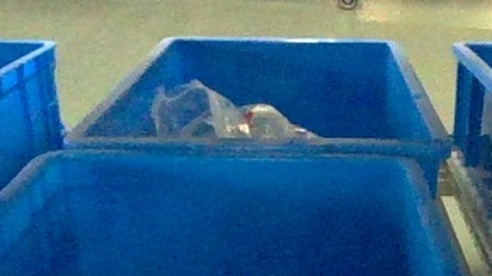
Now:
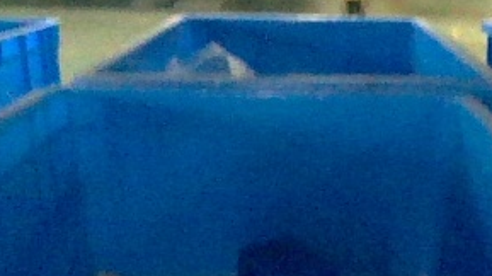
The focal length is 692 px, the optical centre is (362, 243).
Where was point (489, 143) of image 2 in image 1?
[419, 221]
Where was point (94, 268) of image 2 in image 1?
out of view
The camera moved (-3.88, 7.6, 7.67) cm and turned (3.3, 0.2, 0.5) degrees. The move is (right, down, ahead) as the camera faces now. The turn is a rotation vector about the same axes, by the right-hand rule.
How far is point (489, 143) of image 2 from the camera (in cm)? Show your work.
Match in image 1: (419, 221)
Lens distortion: small
With the camera's turn undone = (419, 221) rotated by (-3.3, -0.2, -0.5) degrees = (417, 260)
Shift in y = 260 - 143 = 117 px
Pixels from centre = 260 - 243 = 17 px
Depth = (focal length · move down - pixels from centre · move ahead) / shift = (692 · 7.6 - 17 · 7.67) / 117 = (5259.2 - 130.39) / 117 = 5128.81 / 117 = 43.8 cm
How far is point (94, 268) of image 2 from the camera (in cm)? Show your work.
Match in image 1: out of view, so can't triangulate
Depth by eye ≈ 56.5 cm
